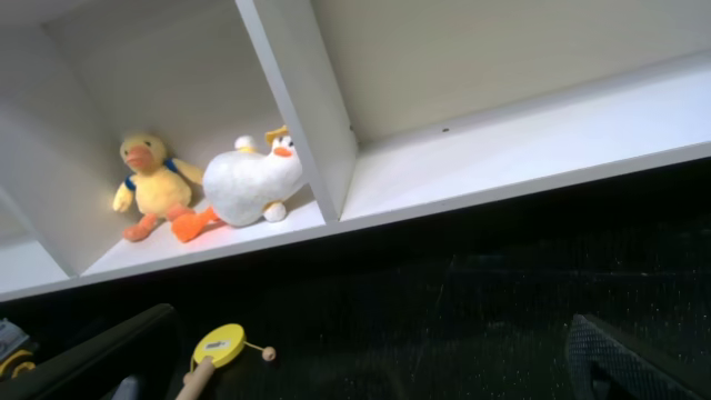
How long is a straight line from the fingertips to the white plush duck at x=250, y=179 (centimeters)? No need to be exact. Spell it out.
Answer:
twenty-seven centimetres
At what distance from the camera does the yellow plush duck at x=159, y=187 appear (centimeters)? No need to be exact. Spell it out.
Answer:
forty-five centimetres
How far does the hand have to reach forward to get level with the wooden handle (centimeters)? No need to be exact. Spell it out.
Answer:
thirteen centimetres
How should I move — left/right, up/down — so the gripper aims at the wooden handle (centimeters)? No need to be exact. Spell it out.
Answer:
left fourteen centimetres, down twenty-one centimetres
